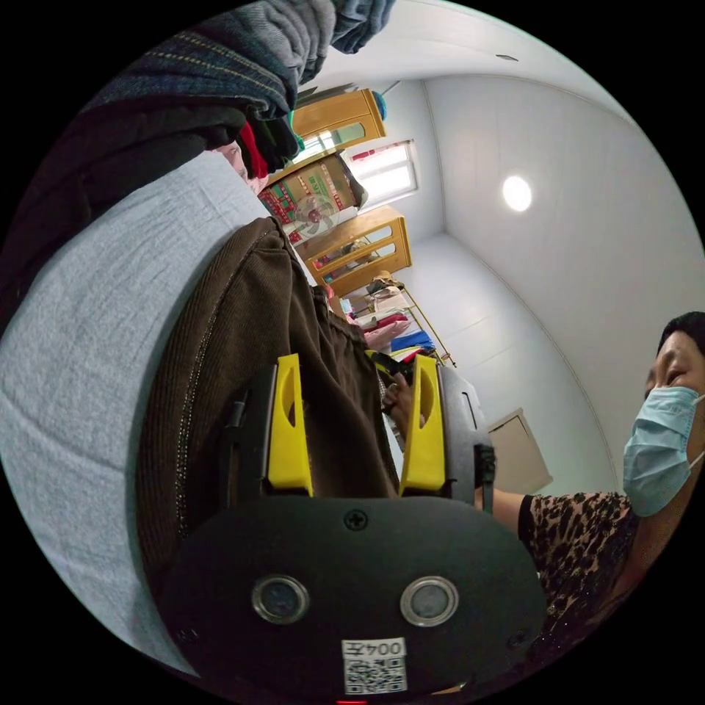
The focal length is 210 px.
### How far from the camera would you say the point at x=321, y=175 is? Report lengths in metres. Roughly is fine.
1.8 metres

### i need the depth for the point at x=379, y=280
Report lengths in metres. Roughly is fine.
2.9 metres

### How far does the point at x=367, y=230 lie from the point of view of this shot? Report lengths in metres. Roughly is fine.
2.8 metres

